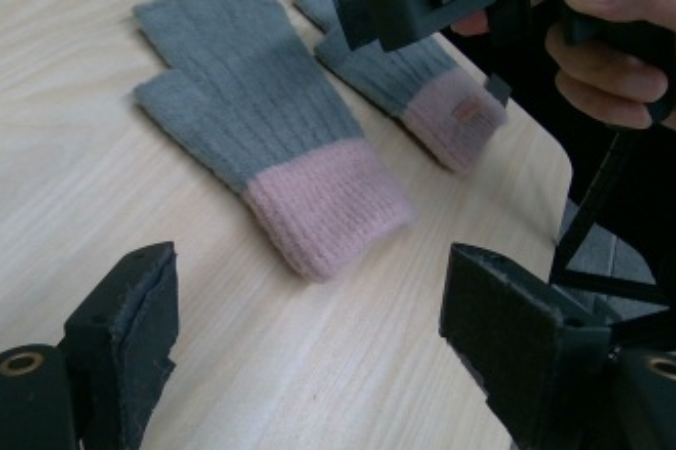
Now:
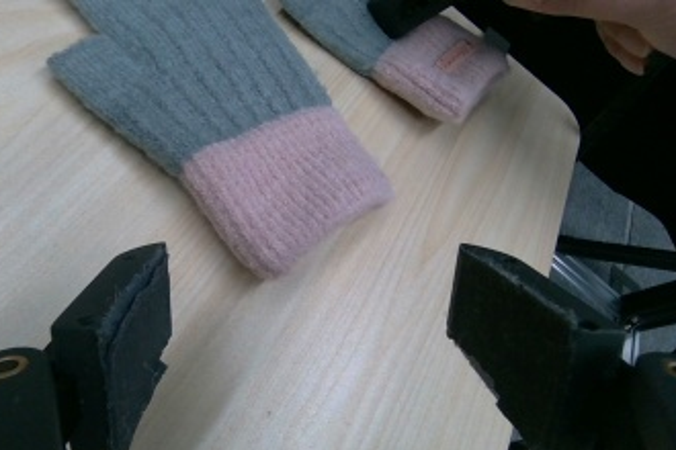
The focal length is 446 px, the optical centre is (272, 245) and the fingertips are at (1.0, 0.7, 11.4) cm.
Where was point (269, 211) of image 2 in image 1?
[319, 225]
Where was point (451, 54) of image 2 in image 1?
[465, 106]
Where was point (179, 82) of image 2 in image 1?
[240, 113]
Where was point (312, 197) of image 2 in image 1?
[353, 215]
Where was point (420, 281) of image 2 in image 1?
[436, 292]
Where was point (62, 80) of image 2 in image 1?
[146, 107]
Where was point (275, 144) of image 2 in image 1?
[321, 168]
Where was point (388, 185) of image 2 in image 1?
[412, 208]
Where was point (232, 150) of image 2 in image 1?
[287, 172]
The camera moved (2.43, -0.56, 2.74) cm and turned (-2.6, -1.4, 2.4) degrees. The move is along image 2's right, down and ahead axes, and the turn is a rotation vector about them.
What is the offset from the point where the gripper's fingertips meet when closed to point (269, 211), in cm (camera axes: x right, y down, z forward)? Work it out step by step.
Same point in image 1: (319, 225)
Lens distortion: small
Without the rotation = (319, 225) rotated by (2.6, 1.4, -2.4) degrees = (329, 202)
Disparity in x = 329 - 269 = 60 px
Pixels from centre = 329 - 272 = 57 px
Depth = (focal length * move right - pixels from centre * move ahead) / disparity = (446 * 2.43 - 57 * 2.74) / 60 = (1083.78 - 156.18) / 60 = 927.6 / 60 = 15.5 cm
Right of the camera = (x - centre x) * depth / focal length = (269 - 272) * 15.5 / 446 = -0.1 cm
Down from the camera = (y - centre y) * depth / focal length = (211 - 245) * 15.5 / 446 = -1.2 cm
Offset = (right, down, depth) - fingertips = (-0.1, -1.2, 15.5) - (1.0, 0.7, 11.4) = (-1.1, -1.9, 4.1) cm
If I closed now, would that point be between the fingertips? no
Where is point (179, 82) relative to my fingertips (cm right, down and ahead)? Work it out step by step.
Same point in image 1: (240, 113)
Lens distortion: small
Without the rotation = (240, 113) rotated by (2.6, 1.4, -2.4) degrees = (245, 92)
Disparity in x = 245 - 179 = 66 px
Pixels from centre = 245 - 272 = -27 px
Depth = (focal length * move right - pixels from centre * move ahead) / disparity = (446 * 2.43 - (-27) * 2.74) / 66 = (1083.78 - (-73.98)) / 66 = 1157.76 / 66 = 17.5 cm
Right of the camera = (x - centre x) * depth / focal length = (179 - 272) * 17.5 / 446 = -3.6 cm
Down from the camera = (y - centre y) * depth / focal length = (82 - 245) * 17.5 / 446 = -6.4 cm
Offset = (right, down, depth) - fingertips = (-3.6, -6.4, 17.5) - (1.0, 0.7, 11.4) = (-4.6, -7.1, 6.1) cm
If I closed now, would that point be between the fingertips? no
